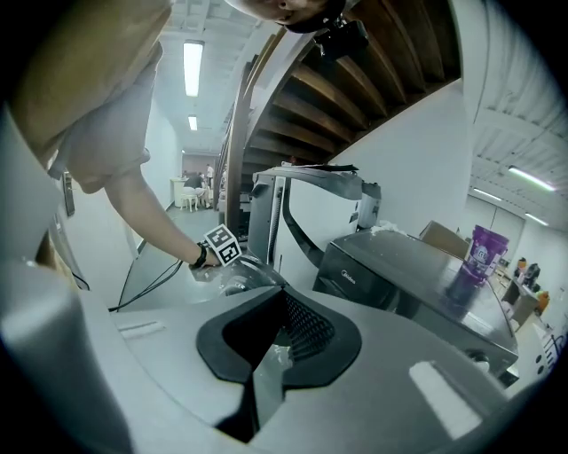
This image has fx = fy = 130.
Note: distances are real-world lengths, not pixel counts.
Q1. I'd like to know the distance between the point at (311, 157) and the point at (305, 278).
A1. 1.72 metres

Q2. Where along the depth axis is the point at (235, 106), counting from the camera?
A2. 1.11 metres

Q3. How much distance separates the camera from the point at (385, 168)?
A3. 1.25 metres

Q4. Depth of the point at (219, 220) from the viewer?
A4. 1.91 metres

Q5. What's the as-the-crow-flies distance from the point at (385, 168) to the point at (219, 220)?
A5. 2.31 metres

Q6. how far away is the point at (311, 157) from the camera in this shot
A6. 1.83 metres

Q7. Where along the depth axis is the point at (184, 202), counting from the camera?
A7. 3.14 metres

